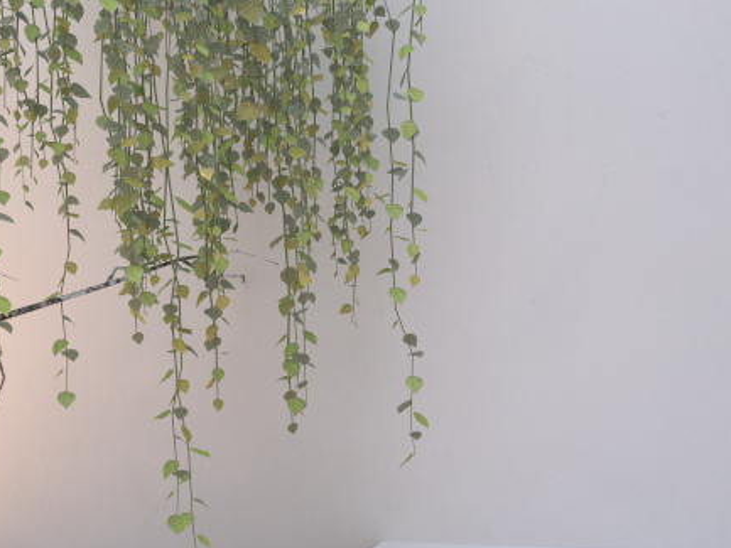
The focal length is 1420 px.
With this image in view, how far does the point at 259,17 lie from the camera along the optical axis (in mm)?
2199

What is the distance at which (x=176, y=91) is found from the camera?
262 cm

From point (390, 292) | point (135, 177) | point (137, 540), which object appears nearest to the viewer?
point (135, 177)

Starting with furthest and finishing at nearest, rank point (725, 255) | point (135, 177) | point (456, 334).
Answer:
point (456, 334), point (725, 255), point (135, 177)

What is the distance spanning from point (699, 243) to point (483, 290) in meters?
0.42

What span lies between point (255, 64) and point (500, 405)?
80 cm

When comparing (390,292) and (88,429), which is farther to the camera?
(88,429)

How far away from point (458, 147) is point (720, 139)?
49cm

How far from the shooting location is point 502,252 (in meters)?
2.69

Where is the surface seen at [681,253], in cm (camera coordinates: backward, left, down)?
(-255, -57, -4)

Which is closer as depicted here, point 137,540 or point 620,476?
point 620,476

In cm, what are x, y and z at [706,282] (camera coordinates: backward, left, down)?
(-254, -62, 1)

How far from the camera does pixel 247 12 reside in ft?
7.22

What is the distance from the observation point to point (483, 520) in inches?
109

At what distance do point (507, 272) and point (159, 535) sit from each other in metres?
0.93

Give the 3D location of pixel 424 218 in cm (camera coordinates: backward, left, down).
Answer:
(-274, -11, -10)

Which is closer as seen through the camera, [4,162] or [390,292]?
[390,292]

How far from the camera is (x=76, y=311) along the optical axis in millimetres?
3053

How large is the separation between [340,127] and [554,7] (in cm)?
63

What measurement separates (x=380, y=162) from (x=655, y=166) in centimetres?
53

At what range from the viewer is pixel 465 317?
8.96 feet

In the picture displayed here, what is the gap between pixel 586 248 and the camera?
8.61 feet

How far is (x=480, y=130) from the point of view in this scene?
2680mm
